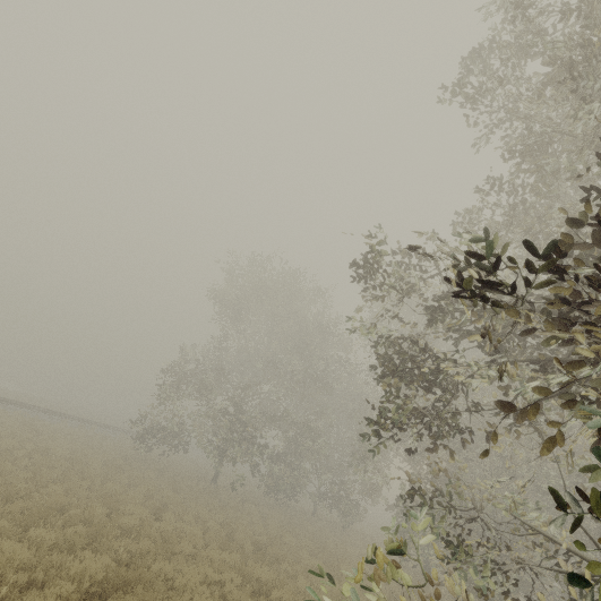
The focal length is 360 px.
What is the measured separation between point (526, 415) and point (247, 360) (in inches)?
1118

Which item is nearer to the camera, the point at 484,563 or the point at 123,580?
the point at 484,563

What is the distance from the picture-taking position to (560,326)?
3.02m

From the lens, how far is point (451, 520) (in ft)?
50.3

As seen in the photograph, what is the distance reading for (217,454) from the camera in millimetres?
22379

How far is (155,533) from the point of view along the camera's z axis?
11.3 meters

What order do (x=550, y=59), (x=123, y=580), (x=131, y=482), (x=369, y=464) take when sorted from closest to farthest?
(x=550, y=59) < (x=123, y=580) < (x=131, y=482) < (x=369, y=464)

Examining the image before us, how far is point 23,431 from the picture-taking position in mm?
19399

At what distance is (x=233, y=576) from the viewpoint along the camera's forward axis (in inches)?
385

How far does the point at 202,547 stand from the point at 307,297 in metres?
18.3

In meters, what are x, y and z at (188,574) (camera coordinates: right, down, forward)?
(-2.72, 6.70, 9.15)

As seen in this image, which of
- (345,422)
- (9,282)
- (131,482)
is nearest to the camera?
(131,482)

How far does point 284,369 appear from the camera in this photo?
999 inches

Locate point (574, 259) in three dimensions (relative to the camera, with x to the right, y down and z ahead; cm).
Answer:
(200, -30, 258)

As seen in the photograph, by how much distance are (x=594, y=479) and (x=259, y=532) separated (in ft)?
59.0

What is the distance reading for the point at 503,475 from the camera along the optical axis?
594 inches

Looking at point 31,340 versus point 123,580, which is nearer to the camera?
point 123,580

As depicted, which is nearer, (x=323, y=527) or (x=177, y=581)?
(x=177, y=581)

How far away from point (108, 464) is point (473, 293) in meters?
21.6

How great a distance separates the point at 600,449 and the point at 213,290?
27.2m

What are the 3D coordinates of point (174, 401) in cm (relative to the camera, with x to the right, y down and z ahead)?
(-793, 638, 2343)

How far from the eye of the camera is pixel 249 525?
17.7 meters
